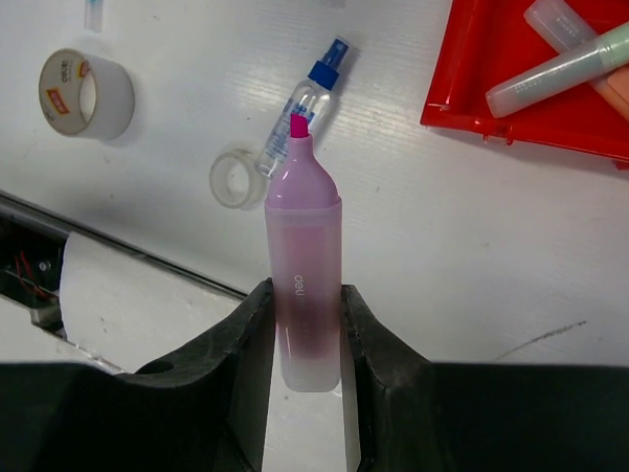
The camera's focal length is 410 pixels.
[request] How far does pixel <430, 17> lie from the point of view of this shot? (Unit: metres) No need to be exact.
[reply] 0.32 m
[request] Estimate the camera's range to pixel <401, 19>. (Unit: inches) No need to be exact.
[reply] 13 in
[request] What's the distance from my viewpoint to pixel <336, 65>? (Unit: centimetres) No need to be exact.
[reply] 34 cm
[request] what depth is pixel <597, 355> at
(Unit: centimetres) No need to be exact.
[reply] 31 cm
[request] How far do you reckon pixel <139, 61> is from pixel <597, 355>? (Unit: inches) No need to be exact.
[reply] 20 in
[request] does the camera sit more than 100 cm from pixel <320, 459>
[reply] no
